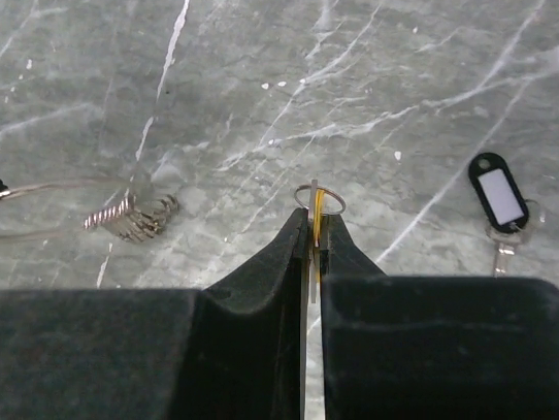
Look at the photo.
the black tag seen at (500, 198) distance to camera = 232 mm.
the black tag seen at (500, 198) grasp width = 22 mm.
